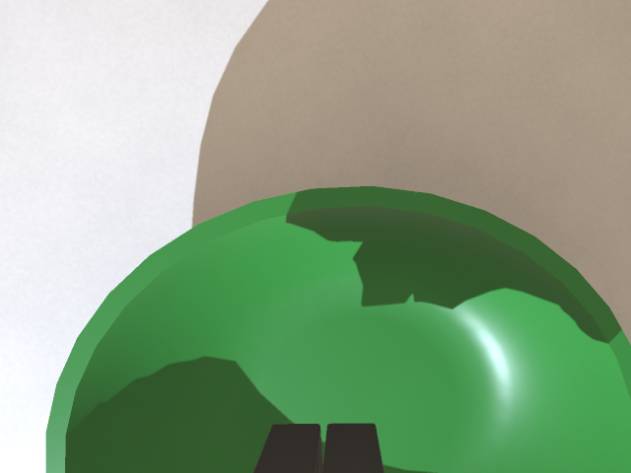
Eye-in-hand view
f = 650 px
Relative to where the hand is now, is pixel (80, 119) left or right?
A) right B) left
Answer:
B)
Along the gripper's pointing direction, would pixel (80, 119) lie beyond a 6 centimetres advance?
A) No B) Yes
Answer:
A)
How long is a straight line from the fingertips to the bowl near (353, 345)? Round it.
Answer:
2 centimetres
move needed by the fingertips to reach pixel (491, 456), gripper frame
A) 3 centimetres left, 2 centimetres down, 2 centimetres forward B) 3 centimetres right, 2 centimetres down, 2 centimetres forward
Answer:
B)
